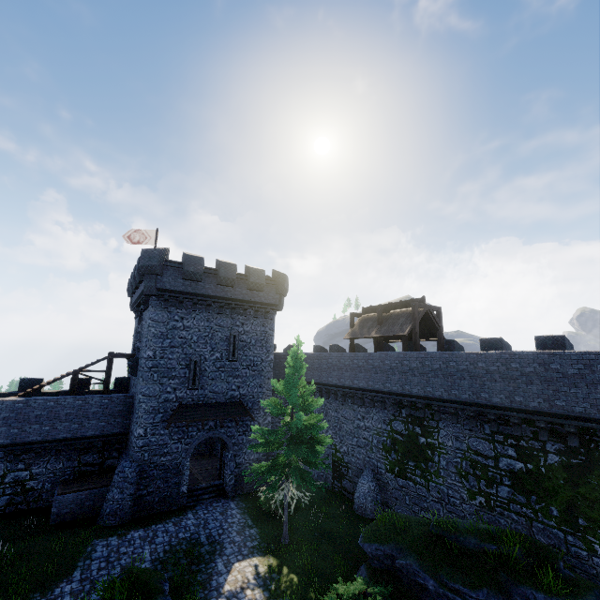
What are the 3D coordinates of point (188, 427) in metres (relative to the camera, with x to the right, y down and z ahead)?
(-7.76, 8.94, 20.95)

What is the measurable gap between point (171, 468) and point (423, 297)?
810 inches

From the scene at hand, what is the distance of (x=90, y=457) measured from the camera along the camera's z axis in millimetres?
20547

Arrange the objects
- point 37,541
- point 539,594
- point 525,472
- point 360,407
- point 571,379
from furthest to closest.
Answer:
point 360,407, point 37,541, point 525,472, point 571,379, point 539,594

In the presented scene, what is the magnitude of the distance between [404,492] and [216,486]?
1316 centimetres

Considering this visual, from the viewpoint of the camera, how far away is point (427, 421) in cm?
1775

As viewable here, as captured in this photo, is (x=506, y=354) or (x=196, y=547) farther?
(x=196, y=547)

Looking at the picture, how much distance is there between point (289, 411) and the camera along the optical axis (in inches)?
679

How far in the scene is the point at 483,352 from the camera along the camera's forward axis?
15.2 meters

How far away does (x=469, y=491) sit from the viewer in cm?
1541

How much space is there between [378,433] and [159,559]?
552 inches

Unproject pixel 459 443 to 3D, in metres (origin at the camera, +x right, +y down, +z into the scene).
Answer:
(8.57, 7.72, 16.09)

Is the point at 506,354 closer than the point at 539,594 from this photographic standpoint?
No

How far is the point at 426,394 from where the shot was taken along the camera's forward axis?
17531 mm

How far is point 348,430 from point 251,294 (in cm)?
1307

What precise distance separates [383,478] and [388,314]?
11.2 metres

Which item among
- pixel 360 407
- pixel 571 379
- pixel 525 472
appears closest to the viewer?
pixel 571 379

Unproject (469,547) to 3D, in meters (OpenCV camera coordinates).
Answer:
(6.45, 9.42, 11.44)

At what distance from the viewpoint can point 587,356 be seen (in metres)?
12.0

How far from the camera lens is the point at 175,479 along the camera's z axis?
1991cm

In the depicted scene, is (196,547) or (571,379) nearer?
(571,379)

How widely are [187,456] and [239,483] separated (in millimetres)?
4579

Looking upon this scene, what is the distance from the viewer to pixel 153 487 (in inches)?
750
